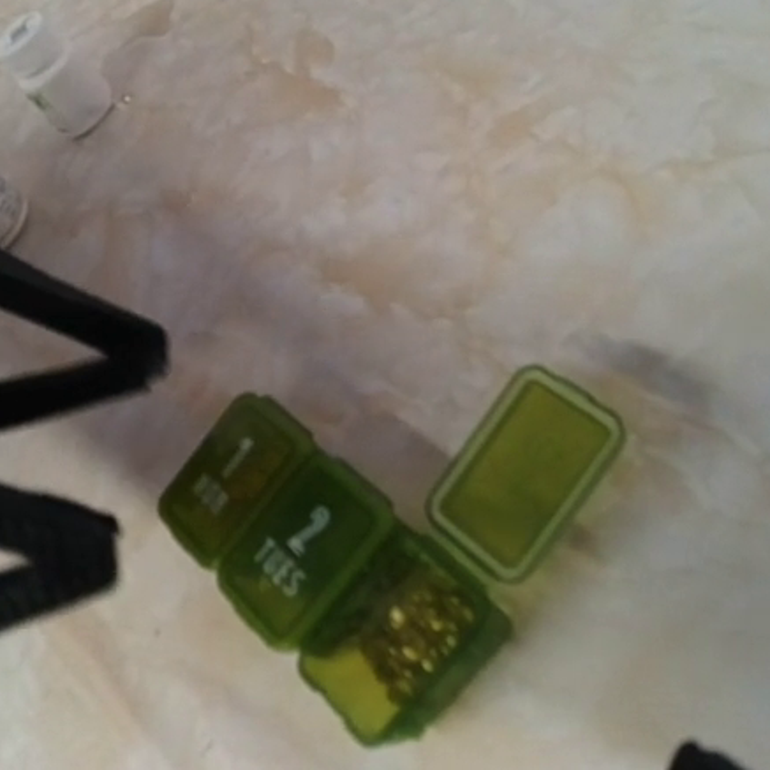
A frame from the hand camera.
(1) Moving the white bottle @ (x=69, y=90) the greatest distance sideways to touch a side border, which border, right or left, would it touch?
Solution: right
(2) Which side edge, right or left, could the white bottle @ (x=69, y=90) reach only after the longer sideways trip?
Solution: right
